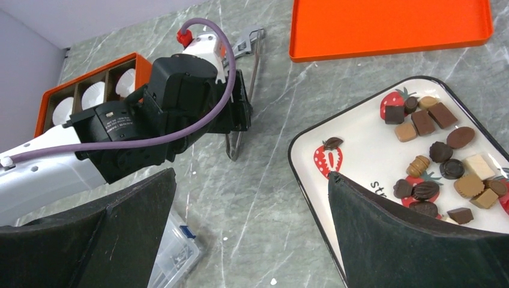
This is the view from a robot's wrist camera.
1. Check the distance from my fingertips to the chocolate seen at (460, 137).
A: 515 mm
B: 356 mm
B
2. Check the distance from my fingertips to the white strawberry-printed tray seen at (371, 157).
A: 153 mm
B: 315 mm
C: 74 mm
D: 648 mm
B
